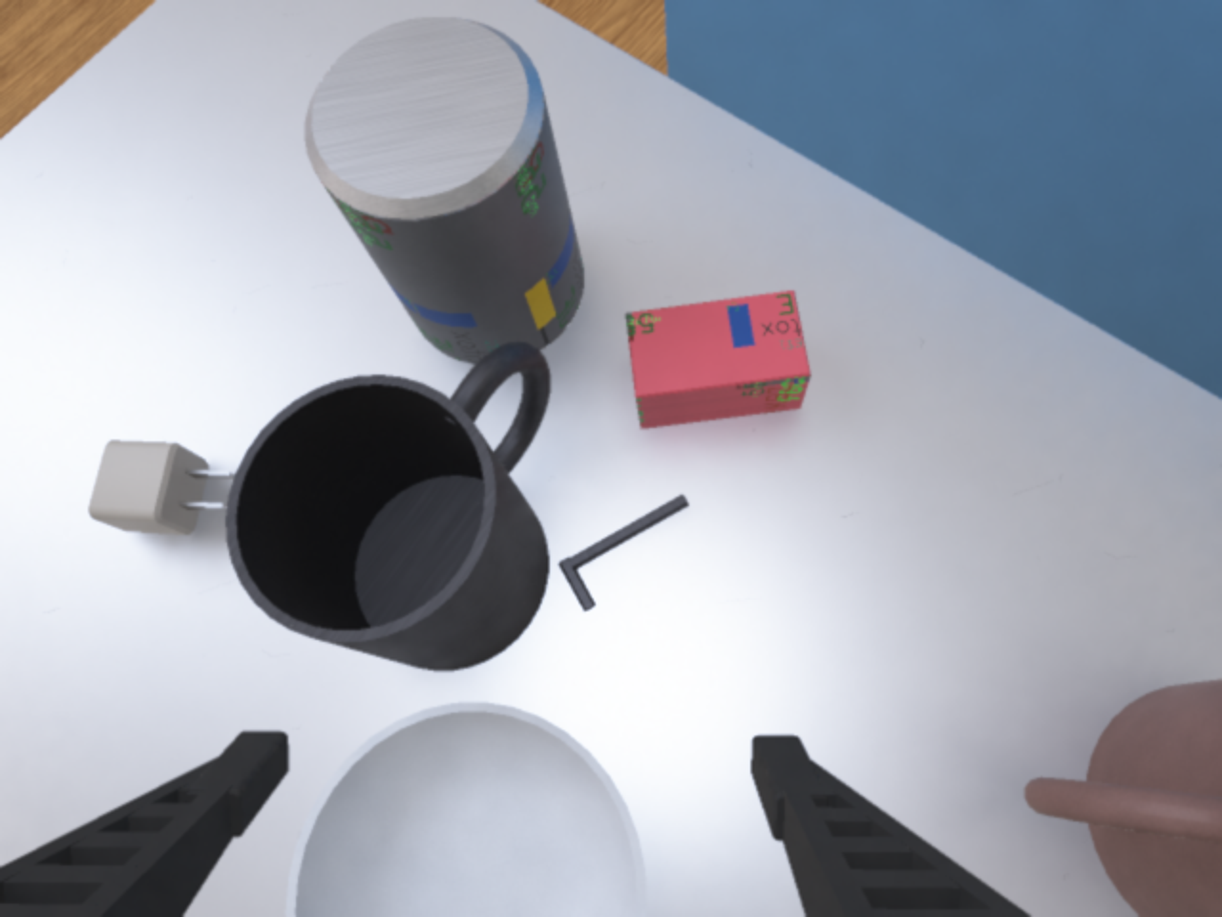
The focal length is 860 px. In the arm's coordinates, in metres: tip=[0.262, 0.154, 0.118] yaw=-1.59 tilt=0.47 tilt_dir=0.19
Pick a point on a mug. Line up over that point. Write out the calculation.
Mug: at (396, 516)
Where the gripper would land: (614, 749)
Error right in the picture ≈ -0.084 m
Error up in the picture ≈ 0.083 m
Picture right, in the arm's axes = (cos(yaw), sin(yaw)) = (cos(-1.59), sin(-1.59)) = (-0.019, -1.000)
Picture up, in the arm's axes = (-sin(yaw), cos(yaw)) = (1.000, -0.019)
Move = error right × picture right + error up × picture up = -0.084 × (-0.019, -1.000) + 0.083 × (1.000, -0.019) = (0.085, 0.082) m
New position = tip + move = (0.262, 0.154) + (0.085, 0.082) = (0.347, 0.236) m
Distance to move = √(0.085² + 0.082²) = 0.118 m
Lined up to begin with (within 0.02 m)? 0.118 ≥ 0.02, so no
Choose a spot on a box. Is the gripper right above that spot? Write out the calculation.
Box: at (718, 360)
Where the gripper would land: (614, 749)
Error right in the picture ≈ 0.039 m
Error up in the picture ≈ 0.132 m
Picture right, in the arm's axes = (cos(yaw), sin(yaw)) = (cos(-1.59), sin(-1.59)) = (-0.019, -1.000)
Picture up, in the arm's axes = (-sin(yaw), cos(yaw)) = (1.000, -0.019)
Move = error right × picture right + error up × picture up = 0.039 × (-0.019, -1.000) + 0.132 × (1.000, -0.019) = (0.131, -0.042) m
New position = tip + move = (0.262, 0.154) + (0.131, -0.042) = (0.393, 0.112) m
Distance to move = √(0.131² + (-0.042)²) = 0.138 m
Lined up (within 0.02 m)? 0.138 ≥ 0.02, so no
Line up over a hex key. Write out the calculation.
Hex key: at (611, 543)
Where the gripper would land: (614, 749)
Error right in the picture ≈ -0.001 m
Error up in the picture ≈ 0.072 m
Picture right, in the arm's axes = (cos(yaw), sin(yaw)) = (cos(-1.59), sin(-1.59)) = (-0.019, -1.000)
Picture up, in the arm's axes = (-sin(yaw), cos(yaw)) = (1.000, -0.019)
Move = error right × picture right + error up × picture up = -0.001 × (-0.019, -1.000) + 0.072 × (1.000, -0.019) = (0.072, 0.000) m
New position = tip + move = (0.262, 0.154) + (0.072, 0.000) = (0.334, 0.154) m
Distance to move = √(0.072² + 0.000²) = 0.072 m
Lined up to begin with (within 0.02 m)? 0.072 ≥ 0.02, so no
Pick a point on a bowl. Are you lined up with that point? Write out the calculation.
Bowl: at (468, 824)
Where the gripper would land: (614, 749)
Error right in the picture ≈ -0.049 m
Error up in the picture ≈ -0.025 m
Picture right, in the arm's axes = (cos(yaw), sin(yaw)) = (cos(-1.59), sin(-1.59)) = (-0.019, -1.000)
Picture up, in the arm's axes = (-sin(yaw), cos(yaw)) = (1.000, -0.019)
Move = error right × picture right + error up × picture up = -0.049 × (-0.019, -1.000) + (-0.025) × (1.000, -0.019) = (-0.024, 0.049) m
New position = tip + move = (0.262, 0.154) + (-0.024, 0.049) = (0.238, 0.203) m
Distance to move = √((-0.024)² + 0.049²) = 0.055 m
Lined up (within 0.02 m)? 0.055 ≥ 0.02, so no
